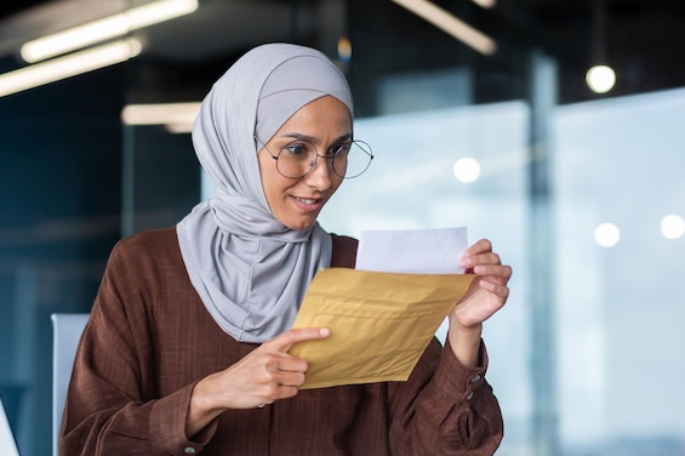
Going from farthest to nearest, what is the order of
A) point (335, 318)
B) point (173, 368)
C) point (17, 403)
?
point (17, 403)
point (173, 368)
point (335, 318)

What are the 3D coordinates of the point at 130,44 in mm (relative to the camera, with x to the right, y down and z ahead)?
(-890, -770, 4620)

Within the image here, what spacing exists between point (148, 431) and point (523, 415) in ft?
10.4

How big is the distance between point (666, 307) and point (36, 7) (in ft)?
9.36

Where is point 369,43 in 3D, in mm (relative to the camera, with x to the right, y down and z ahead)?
(113, -781, 4646)

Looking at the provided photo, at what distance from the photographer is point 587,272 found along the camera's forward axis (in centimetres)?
441

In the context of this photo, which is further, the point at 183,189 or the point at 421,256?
the point at 183,189

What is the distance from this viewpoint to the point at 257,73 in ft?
5.68

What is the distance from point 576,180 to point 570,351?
691 millimetres

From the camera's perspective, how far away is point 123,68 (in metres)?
4.60

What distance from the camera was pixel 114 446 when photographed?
1458mm

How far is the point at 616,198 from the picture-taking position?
4414mm

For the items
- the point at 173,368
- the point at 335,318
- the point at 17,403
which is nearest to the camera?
the point at 335,318

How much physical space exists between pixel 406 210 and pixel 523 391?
87 centimetres

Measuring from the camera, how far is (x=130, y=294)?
5.56ft

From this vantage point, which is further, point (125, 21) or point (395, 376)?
point (125, 21)

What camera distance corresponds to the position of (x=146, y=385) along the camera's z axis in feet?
5.42

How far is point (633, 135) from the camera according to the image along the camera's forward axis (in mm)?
4400

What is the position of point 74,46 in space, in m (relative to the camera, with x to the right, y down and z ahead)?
(-1.11, -0.75, 4.57)

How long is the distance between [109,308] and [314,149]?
1.29 ft

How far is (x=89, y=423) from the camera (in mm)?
1536

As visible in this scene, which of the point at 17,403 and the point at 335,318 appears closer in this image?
the point at 335,318

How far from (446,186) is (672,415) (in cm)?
128
